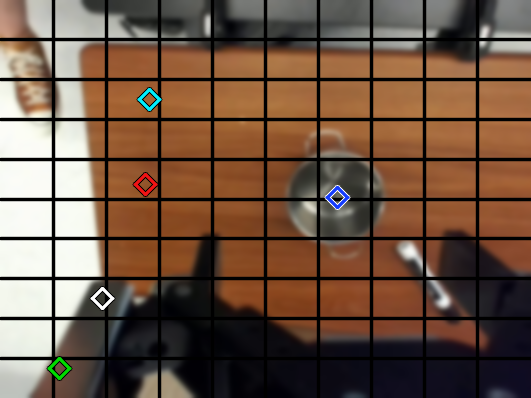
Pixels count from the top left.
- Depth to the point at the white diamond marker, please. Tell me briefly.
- Estimated at 0.106 m.
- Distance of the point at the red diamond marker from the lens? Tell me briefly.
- 0.505 m or so.
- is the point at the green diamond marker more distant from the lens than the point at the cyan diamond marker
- no
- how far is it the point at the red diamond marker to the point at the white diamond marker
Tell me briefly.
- Straight line: 0.416 m.
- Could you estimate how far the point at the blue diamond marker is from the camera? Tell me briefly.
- Estimated at 0.469 m.
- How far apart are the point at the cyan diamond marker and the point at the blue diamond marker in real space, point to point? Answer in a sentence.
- It comes to 0.250 m.
